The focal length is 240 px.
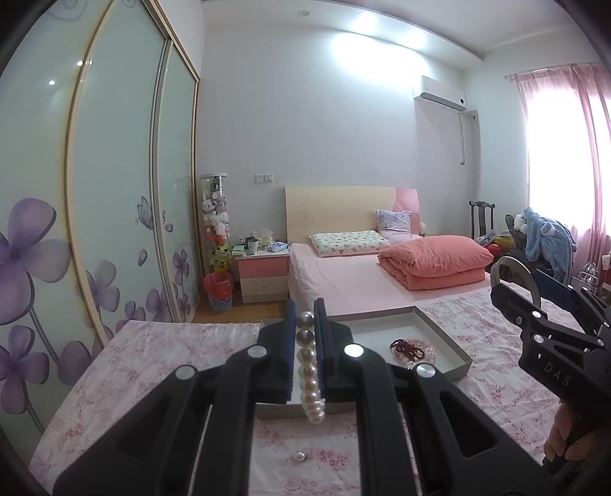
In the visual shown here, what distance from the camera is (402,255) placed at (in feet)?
4.564

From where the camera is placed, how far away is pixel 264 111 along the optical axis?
6.637 feet

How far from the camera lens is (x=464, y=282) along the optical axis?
1253 millimetres

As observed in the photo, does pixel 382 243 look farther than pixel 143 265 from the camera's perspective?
Yes

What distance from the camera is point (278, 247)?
209.6cm

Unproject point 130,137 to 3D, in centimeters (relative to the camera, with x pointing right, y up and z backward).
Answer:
(-93.7, 59.7, -89.1)

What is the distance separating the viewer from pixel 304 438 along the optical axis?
0.700 feet

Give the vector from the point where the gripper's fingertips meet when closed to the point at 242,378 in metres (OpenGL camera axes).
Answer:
(-0.019, -0.005, 0.067)

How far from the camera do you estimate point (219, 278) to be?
201.4 cm

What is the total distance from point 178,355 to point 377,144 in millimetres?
2557

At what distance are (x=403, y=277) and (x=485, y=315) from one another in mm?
969

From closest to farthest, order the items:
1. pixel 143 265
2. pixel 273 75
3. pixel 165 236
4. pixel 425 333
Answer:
1. pixel 425 333
2. pixel 143 265
3. pixel 165 236
4. pixel 273 75

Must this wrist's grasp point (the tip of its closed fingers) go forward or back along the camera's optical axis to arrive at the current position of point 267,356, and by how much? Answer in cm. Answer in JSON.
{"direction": "back", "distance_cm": 5.5}

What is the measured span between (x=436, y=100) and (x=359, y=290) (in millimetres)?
2609

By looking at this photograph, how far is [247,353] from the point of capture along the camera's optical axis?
2.99 inches

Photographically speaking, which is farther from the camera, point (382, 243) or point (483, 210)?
point (483, 210)

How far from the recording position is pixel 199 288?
6.867 ft

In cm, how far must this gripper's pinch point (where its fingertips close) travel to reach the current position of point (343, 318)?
34.2

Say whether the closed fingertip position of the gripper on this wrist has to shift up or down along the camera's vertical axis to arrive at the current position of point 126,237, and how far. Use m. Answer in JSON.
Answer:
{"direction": "up", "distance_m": 0.096}

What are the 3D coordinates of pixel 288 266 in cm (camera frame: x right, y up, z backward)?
(-13.6, -15.0, -201.5)

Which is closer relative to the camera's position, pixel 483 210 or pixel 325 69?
pixel 325 69

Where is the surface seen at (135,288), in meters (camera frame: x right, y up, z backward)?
(-0.902, -0.209, -1.001)

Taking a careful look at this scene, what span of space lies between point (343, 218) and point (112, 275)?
2.028 metres

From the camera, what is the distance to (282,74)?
194.2 cm

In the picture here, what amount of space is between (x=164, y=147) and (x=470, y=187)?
11.647 feet

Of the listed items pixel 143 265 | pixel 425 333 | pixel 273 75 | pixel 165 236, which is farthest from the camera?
pixel 273 75

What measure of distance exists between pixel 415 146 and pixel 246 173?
1.941m
